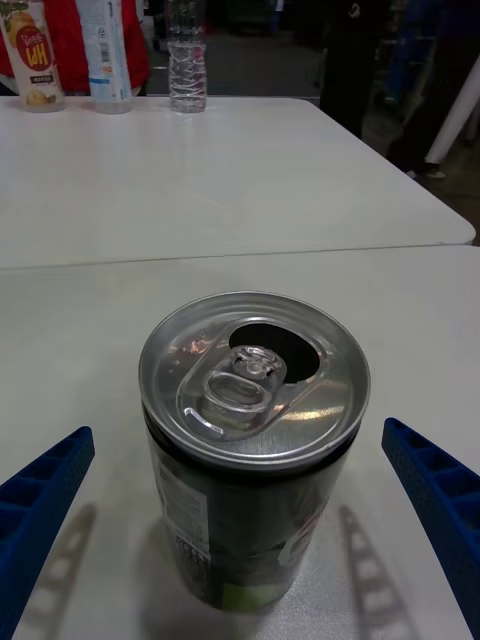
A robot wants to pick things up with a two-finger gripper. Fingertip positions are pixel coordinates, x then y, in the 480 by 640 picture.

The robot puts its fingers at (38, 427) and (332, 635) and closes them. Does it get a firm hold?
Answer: No

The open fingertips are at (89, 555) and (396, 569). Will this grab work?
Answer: No

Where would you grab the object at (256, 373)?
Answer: [[116, 419], [383, 448]]

